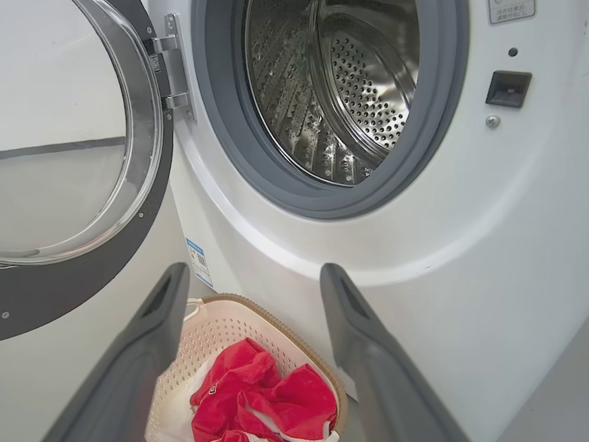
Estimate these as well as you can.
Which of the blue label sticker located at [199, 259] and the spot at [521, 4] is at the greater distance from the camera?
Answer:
My answer is the blue label sticker located at [199, 259].
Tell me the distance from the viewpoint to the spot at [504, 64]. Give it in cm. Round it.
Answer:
It's roughly 24 centimeters from the lens.
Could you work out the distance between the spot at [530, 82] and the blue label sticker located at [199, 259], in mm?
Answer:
My estimate is 596 millimeters.
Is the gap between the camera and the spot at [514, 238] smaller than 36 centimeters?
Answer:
Yes
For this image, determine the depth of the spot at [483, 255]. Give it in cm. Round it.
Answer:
Close to 28 centimeters.
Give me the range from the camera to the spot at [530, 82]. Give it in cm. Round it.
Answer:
Approximately 23 centimeters.
